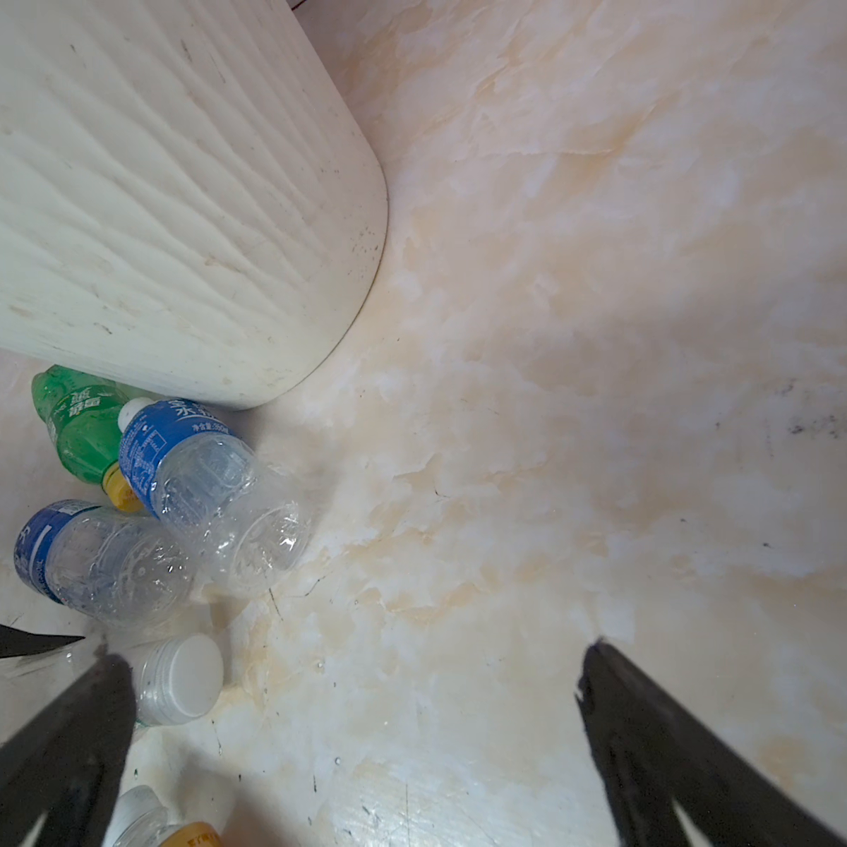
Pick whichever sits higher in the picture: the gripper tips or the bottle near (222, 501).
the bottle near (222, 501)
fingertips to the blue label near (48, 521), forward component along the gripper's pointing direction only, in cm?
roughly 18.9cm
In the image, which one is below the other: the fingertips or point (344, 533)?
the fingertips
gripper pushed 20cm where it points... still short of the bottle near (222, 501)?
nope
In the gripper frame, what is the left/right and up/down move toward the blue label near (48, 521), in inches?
left by 7.9in / down by 4.8in
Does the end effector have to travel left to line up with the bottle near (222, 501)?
yep
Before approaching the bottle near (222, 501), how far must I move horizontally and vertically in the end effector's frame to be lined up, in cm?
left by 6.2cm / down by 5.7cm
